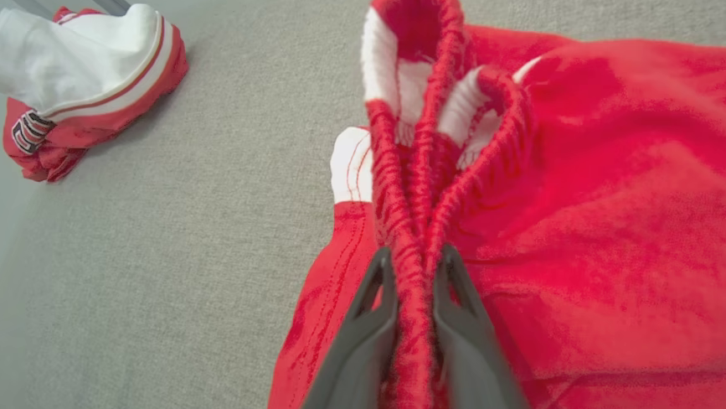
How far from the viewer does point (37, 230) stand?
430mm

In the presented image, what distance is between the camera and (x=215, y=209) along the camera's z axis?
10.96 inches

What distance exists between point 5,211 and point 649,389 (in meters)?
0.97

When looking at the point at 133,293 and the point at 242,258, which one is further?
the point at 133,293

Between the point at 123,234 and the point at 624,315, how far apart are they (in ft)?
1.11

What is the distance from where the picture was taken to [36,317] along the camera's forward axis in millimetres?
361

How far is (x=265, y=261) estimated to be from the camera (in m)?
0.23

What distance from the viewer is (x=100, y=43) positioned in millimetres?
343

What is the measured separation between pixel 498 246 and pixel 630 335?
0.04 metres

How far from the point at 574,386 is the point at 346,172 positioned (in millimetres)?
131

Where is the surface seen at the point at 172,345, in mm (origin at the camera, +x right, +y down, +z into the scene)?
(-115, 86, 254)

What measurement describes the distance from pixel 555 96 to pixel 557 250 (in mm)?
51

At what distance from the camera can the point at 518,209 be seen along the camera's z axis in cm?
13.1

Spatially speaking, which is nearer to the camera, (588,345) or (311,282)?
(588,345)

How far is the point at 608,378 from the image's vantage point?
114mm

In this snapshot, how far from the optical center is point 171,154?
1.112 ft

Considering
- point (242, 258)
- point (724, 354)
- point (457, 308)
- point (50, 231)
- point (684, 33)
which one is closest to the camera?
point (457, 308)

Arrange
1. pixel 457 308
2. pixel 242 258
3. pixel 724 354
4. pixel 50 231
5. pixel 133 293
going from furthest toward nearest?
1. pixel 50 231
2. pixel 133 293
3. pixel 242 258
4. pixel 724 354
5. pixel 457 308

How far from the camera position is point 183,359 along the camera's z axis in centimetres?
24.4

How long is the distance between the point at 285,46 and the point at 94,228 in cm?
22.0

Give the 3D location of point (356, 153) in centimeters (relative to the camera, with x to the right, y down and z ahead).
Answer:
(-0.3, -2.4, 19.9)

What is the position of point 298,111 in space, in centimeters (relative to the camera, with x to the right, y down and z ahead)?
(-4.2, -6.1, 27.6)

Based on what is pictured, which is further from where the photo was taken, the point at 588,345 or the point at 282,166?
the point at 282,166
